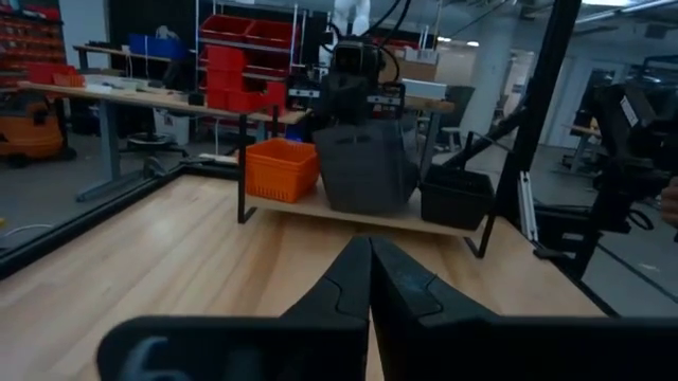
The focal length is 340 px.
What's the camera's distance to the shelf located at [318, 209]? 0.56 meters.
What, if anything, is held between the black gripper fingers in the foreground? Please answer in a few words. Nothing; the gripper is empty.
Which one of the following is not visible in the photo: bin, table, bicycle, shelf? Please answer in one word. Bicycle
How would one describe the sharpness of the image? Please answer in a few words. Somewhat soft and blurry.
